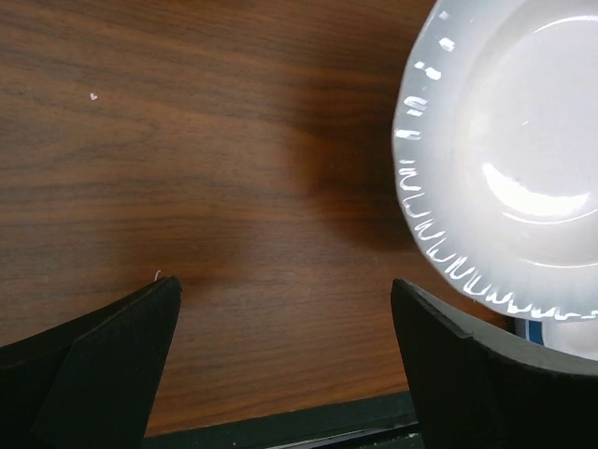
Query: Estimate the distance that separates point (7, 321) and point (184, 195). I need it in mm. A rough figure will do.
Result: roughly 108 mm
Query: From the camera, how far is point (7, 321), in mm? A rough figure will do.
Result: It's about 183 mm away.
Query: Is the separation between point (184, 195) and the camera under 90 mm? (yes/no)
Result: No
Query: How far is it from point (106, 65) over to point (553, 55), in mm? A rough figure will do.
Result: Approximately 229 mm.
